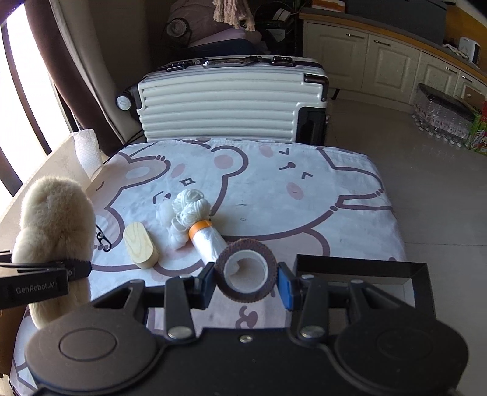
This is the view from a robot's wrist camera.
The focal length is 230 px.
(1) Tapping the cream plush toy at <58, 224> on its left side as the camera sees it: will that move the cream plush toy at <58, 224> away from the brown bandage roll at <254, 281>?
Solution: no
(2) If the brown bandage roll at <254, 281> is towed to the left on screen, is it being pulled toward the cream plush toy at <58, 224>?
Solution: yes
